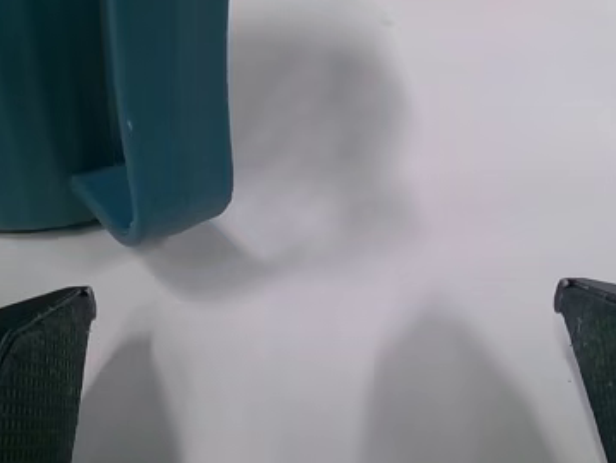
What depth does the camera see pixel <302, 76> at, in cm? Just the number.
19.2
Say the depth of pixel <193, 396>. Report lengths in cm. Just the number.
10.7
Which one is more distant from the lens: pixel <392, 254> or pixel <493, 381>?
pixel <392, 254>
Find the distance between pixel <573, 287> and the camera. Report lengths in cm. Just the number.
9.7
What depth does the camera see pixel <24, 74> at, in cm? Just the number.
11.1
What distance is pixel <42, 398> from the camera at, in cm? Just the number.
7.4
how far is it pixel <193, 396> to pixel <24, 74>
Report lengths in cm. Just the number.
6.0
